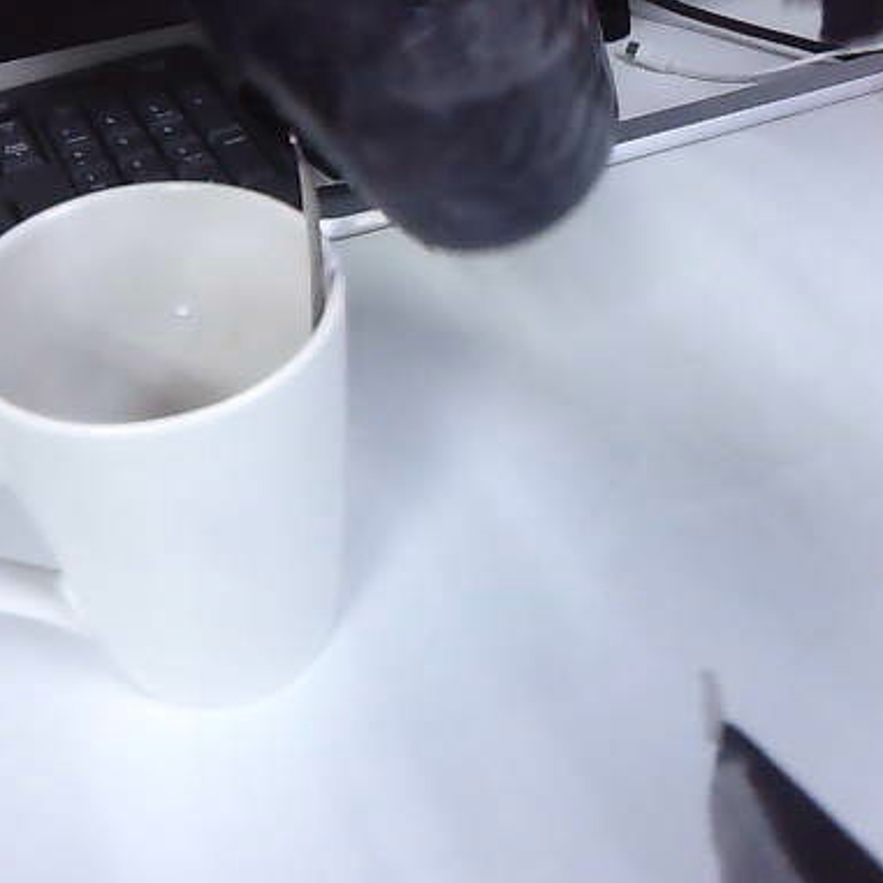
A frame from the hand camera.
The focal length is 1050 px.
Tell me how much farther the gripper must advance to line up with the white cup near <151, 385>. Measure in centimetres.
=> about 18.3 centimetres
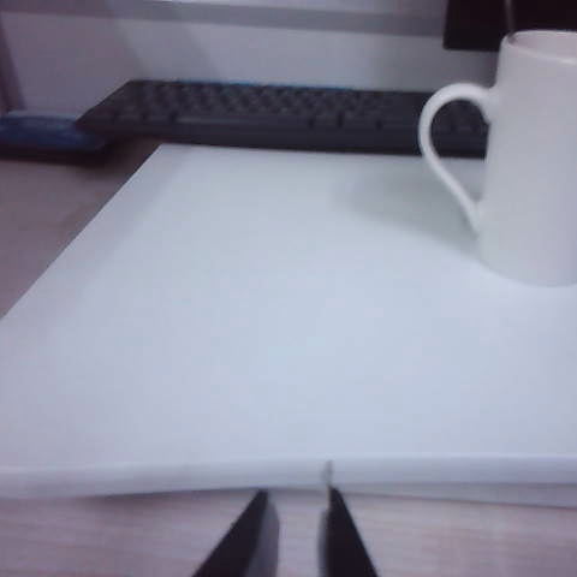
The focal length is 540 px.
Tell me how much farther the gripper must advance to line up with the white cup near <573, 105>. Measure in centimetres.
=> about 19.8 centimetres
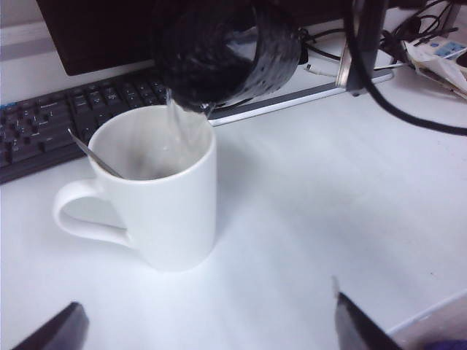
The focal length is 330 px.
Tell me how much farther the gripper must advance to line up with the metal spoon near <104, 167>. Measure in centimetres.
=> about 13.7 centimetres
